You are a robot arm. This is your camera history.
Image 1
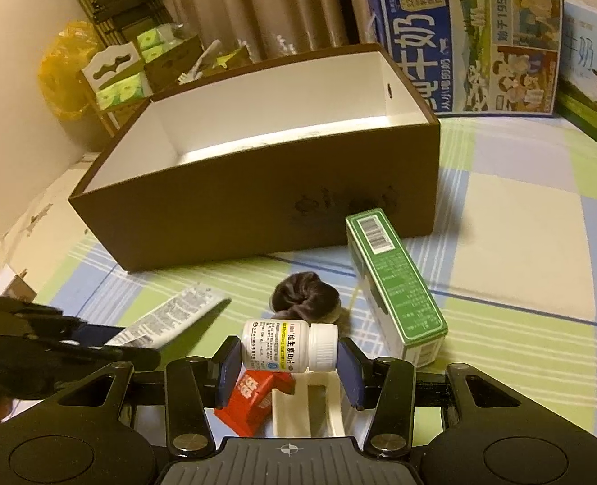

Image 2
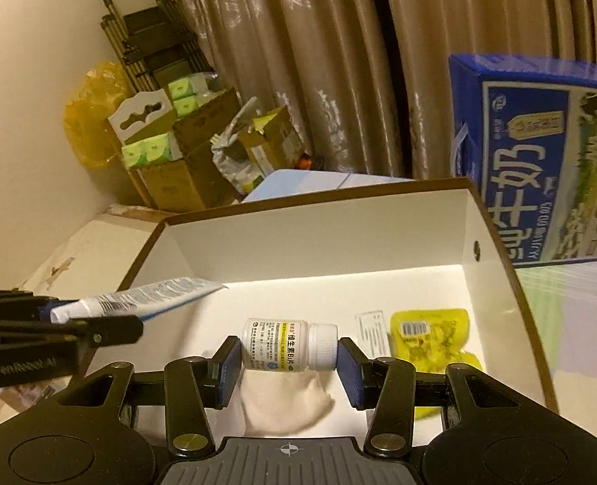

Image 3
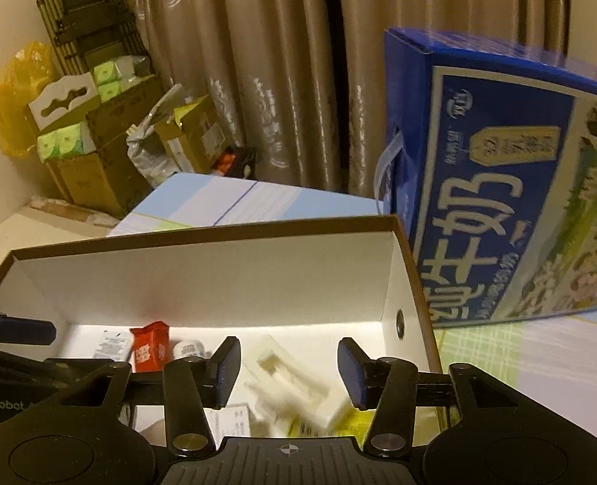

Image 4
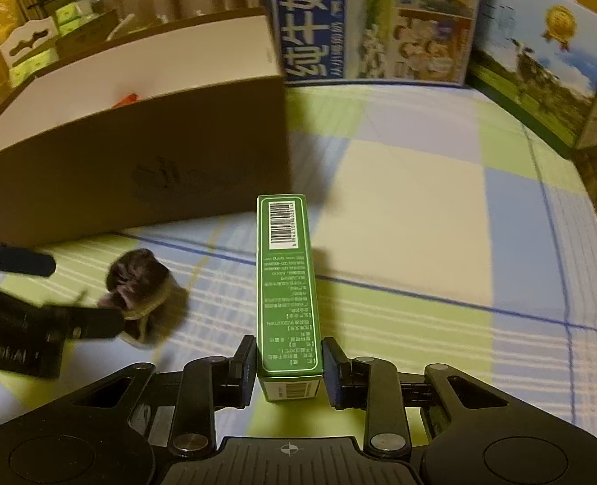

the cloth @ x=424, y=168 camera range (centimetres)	31.3
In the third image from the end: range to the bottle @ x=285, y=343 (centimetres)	13.7
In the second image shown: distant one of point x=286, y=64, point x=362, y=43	point x=286, y=64
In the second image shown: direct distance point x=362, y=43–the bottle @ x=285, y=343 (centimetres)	138.3
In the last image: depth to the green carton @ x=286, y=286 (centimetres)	15.0
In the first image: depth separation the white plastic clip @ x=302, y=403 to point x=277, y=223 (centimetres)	10.1
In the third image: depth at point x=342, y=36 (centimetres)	108.6
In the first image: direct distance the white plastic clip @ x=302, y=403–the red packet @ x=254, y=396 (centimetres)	3.3
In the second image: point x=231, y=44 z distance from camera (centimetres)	150.5
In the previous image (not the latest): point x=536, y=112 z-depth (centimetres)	13.5
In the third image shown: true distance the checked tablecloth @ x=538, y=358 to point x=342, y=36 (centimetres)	122.0
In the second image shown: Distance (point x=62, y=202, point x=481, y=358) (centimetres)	173.3
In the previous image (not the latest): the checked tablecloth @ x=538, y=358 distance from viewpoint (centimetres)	23.4
